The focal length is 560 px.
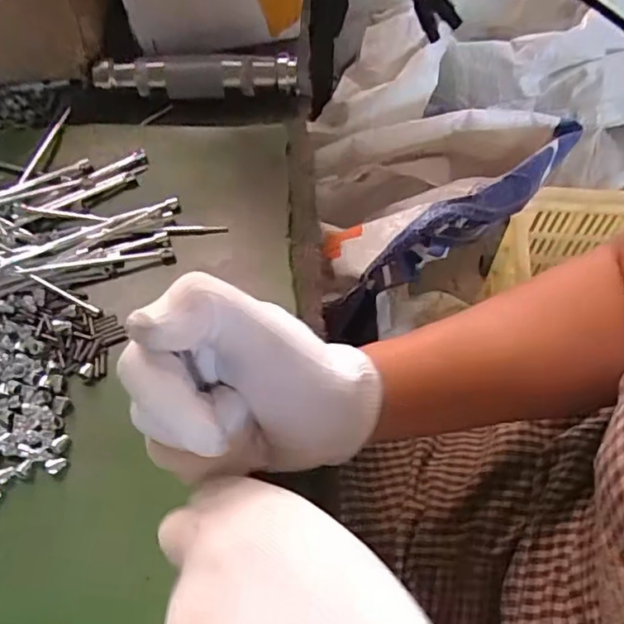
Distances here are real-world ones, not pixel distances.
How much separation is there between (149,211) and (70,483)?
17.1 cm

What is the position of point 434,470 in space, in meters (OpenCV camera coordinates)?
(0.091, 0.119, 0.404)

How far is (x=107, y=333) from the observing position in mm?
323

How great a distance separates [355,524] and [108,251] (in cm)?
24.6

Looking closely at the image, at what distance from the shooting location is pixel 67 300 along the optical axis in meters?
0.331

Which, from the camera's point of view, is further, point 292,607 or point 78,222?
point 78,222

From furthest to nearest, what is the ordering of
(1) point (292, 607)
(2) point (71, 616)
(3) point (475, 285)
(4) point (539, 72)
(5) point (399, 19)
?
(3) point (475, 285) → (4) point (539, 72) → (5) point (399, 19) → (2) point (71, 616) → (1) point (292, 607)

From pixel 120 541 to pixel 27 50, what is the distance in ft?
1.117

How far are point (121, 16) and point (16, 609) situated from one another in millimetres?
378

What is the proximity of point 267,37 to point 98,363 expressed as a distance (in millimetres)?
282

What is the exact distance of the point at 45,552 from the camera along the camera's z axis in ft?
0.856

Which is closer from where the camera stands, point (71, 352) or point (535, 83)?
point (71, 352)

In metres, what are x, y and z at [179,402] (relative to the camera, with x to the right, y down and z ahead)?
(-0.049, 0.034, 0.204)

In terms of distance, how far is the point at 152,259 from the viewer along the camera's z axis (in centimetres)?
34.7

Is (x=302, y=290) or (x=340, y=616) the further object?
(x=302, y=290)

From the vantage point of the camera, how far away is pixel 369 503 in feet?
1.293

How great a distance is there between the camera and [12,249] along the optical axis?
345mm

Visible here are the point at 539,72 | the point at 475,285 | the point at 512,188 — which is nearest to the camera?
the point at 512,188

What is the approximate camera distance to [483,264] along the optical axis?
3.246 ft

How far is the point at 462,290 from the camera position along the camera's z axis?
101.7 centimetres

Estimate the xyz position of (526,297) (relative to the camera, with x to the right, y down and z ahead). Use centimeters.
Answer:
(12.1, -0.7, 31.8)

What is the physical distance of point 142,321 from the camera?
19.6cm

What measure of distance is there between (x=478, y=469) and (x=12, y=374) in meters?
0.306
